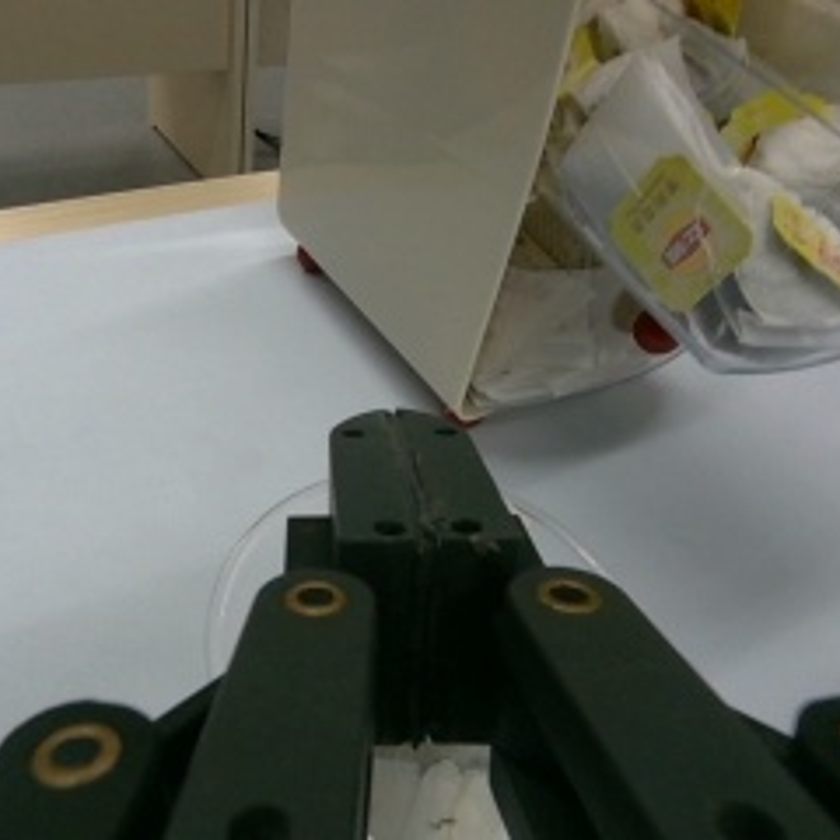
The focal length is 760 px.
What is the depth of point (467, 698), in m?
0.086
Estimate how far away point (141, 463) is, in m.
0.268
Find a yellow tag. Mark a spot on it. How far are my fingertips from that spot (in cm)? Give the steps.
Where the fingertips would meet: pixel (397, 470), depth ≈ 11.4 cm
Yellow tag: pixel (680, 232), depth ≈ 18.3 cm
Ahead = object depth - fingertip depth = 18.3 - 11.4 = 6.9 cm
Right of the fingertips ≈ 7.4 cm
Down from the fingertips ≈ -5.3 cm
Distance = √(ahead² + right² + down²) = √(6.9² + 7.4² + (-5.3)²) = 11.4 cm
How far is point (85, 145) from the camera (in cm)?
203.3
